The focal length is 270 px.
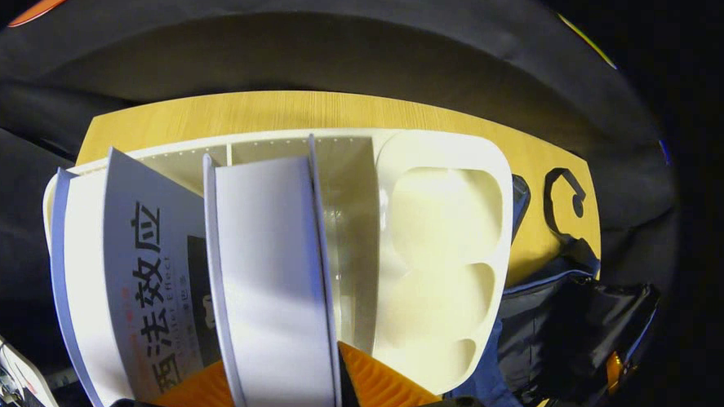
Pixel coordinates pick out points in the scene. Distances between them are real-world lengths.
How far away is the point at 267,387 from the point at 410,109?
406 mm

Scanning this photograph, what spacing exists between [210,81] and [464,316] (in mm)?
420

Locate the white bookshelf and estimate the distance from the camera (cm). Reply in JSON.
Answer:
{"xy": [440, 255], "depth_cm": 14.9}

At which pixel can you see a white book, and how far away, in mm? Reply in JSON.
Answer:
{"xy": [272, 303], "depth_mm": 79}

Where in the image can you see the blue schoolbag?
(555,329)

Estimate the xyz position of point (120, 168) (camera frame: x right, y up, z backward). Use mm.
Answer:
(-84, 19, -62)

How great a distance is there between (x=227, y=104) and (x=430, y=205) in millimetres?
322

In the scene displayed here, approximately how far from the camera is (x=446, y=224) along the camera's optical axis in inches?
5.94

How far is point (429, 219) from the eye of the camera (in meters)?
0.15

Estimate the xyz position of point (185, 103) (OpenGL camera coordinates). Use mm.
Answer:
(-247, 186, -297)

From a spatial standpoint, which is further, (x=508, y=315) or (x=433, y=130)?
(x=433, y=130)

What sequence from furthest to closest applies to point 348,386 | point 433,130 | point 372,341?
point 433,130 > point 372,341 > point 348,386

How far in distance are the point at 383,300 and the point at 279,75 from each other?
0.33 metres

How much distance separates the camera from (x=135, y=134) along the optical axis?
10.41 inches

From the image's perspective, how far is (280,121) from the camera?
32.2cm

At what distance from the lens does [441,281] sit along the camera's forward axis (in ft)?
0.50

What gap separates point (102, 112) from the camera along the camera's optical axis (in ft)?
0.89

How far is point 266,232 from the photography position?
0.09 meters

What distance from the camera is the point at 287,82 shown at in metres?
0.32

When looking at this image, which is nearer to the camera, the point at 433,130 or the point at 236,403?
the point at 236,403
